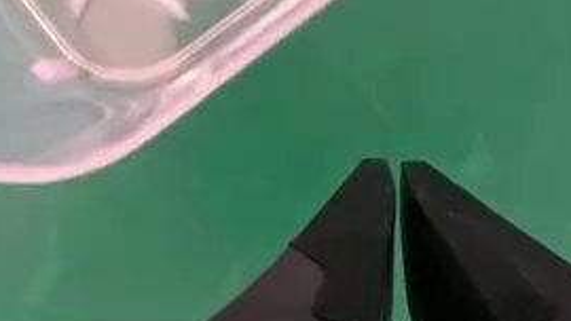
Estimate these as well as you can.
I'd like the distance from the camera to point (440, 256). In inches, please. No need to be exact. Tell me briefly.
Looking through the camera, point (440, 256) is about 3 in away.
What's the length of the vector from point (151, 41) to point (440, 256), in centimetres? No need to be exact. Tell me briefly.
The real-world distance between point (151, 41) and point (440, 256) is approximately 12 cm.
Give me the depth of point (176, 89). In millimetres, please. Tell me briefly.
Seen from the camera, point (176, 89) lies at a depth of 178 mm.
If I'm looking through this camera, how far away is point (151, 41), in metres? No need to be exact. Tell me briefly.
Point (151, 41) appears at a camera distance of 0.18 m.
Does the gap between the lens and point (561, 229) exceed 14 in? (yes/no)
no
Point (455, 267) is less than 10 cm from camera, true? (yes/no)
yes
